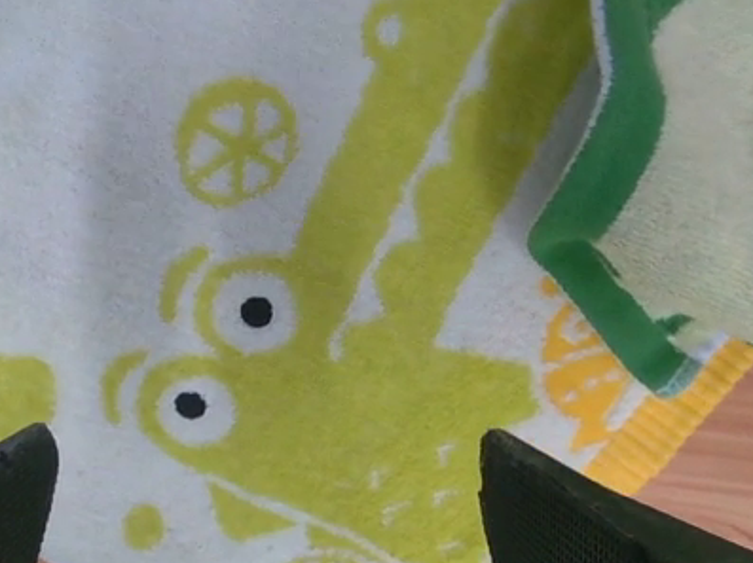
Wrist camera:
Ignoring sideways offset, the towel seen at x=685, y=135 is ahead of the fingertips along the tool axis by 69 mm.
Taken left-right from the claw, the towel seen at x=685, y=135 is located 98 mm to the right.
